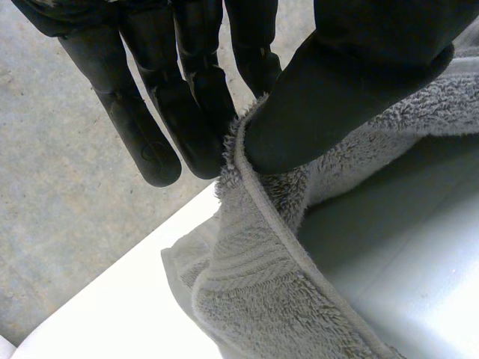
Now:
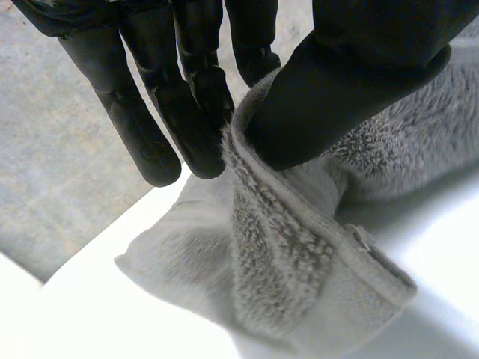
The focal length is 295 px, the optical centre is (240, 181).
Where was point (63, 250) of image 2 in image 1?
[41, 309]
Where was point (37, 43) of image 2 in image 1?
[32, 111]
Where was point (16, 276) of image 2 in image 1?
out of view
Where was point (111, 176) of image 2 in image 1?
[95, 233]
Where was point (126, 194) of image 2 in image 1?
[109, 251]
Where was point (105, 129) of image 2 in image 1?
[91, 188]
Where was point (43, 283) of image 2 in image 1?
[16, 345]
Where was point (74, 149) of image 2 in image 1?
[59, 208]
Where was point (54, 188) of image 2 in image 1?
[36, 246]
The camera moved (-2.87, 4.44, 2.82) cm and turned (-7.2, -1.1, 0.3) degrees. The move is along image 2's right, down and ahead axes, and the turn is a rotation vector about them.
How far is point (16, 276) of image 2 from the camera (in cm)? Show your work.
Same point in image 1: out of view, so can't triangulate
Depth by eye ~ 54.8 cm
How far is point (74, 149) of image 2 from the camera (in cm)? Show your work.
Same point in image 1: (59, 208)
Lens distortion: small
With the camera's turn undone = (59, 208) rotated by (7.2, 1.1, -0.3) degrees = (67, 172)
Shift in y = 172 - 149 = 23 px
Pixels from centre = 172 - 181 = -9 px
Depth = (focal length * move down - pixels from centre * move ahead) / shift = (295 * 4.44 - (-9) * 2.82) / 23 = (1309.8 - (-25.38)) / 23 = 1335.18 / 23 = 58.1 cm
